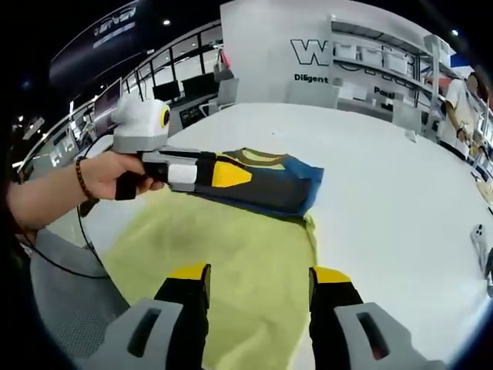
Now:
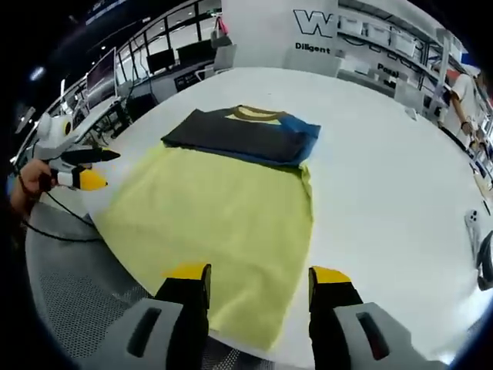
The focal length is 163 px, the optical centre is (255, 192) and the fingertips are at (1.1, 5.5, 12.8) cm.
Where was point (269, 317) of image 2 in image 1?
[276, 361]
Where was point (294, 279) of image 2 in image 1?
[299, 327]
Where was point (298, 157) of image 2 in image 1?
[303, 207]
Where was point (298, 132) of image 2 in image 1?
[302, 178]
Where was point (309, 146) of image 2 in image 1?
[313, 192]
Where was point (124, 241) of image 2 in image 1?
[130, 281]
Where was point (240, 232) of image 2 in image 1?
[246, 284]
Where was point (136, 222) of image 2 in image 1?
[143, 265]
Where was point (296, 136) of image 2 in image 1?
[300, 182]
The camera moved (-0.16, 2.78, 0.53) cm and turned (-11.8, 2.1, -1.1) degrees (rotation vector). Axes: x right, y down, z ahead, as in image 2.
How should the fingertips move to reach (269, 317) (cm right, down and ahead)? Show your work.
Match in image 1: (276, 361)
Lens distortion: too large to triangulate
Estimated depth ≈ 13.0 cm
Right of the camera ≈ 1.5 cm
Down from the camera ≈ 12.7 cm
Offset = (right, down, depth) - fingertips = (1.5, 12.7, 13.0) - (1.1, 5.5, 12.8) = (0.4, 7.2, 0.2) cm
If I closed now, would that point be between the fingertips? no
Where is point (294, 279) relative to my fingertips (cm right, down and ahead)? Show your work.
Match in image 1: (299, 327)
Lens distortion: too large to triangulate
Estimated depth ≈ 15.4 cm
Right of the camera ≈ 4.2 cm
Down from the camera ≈ 9.3 cm
Offset = (right, down, depth) - fingertips = (4.2, 9.3, 15.4) - (1.1, 5.5, 12.8) = (3.1, 3.8, 2.6) cm
If I closed now, would that point be between the fingertips? no
